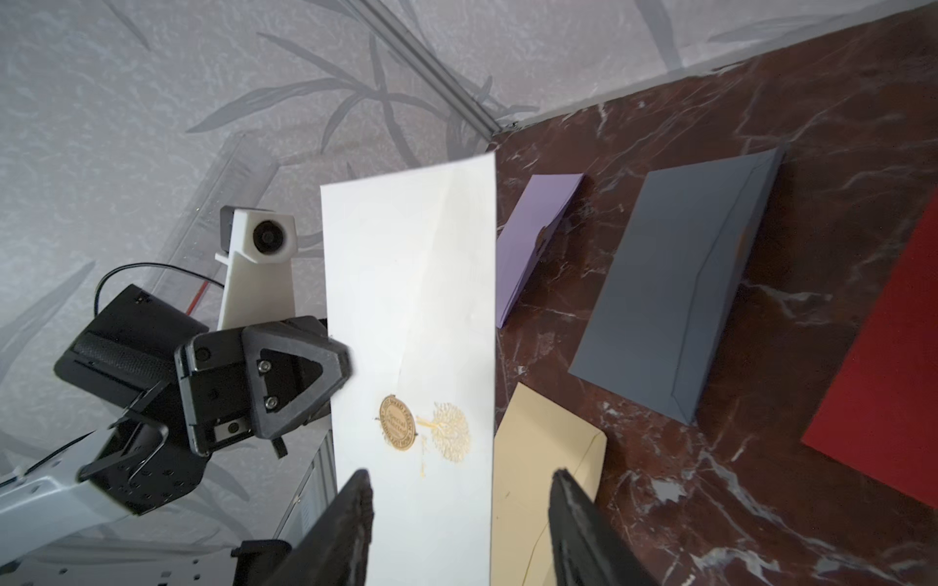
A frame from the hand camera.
The gap between the jaw tips and the gold seal at (399, 421) is about 2.7 inches.
The off-center distance of the envelope at (411, 303) from the gripper centerline is 0.9 inches left.
The vertical component of the envelope at (411, 303)'s offset from the gripper axis, in the wrist image, is 0.8 inches up.
